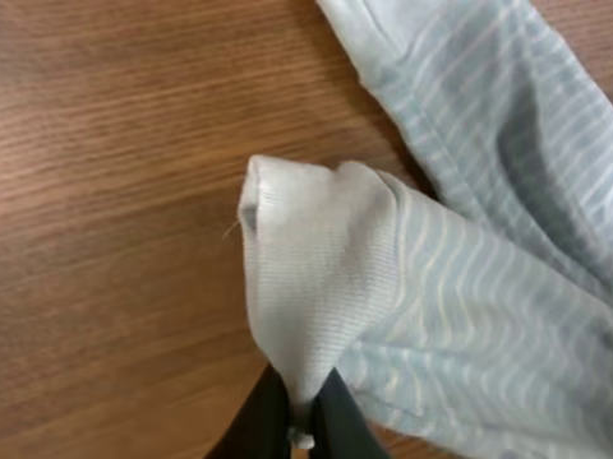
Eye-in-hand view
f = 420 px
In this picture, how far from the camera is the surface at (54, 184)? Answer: 149 mm
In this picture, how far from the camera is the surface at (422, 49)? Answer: 166 mm
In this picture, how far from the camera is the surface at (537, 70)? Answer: 181 mm
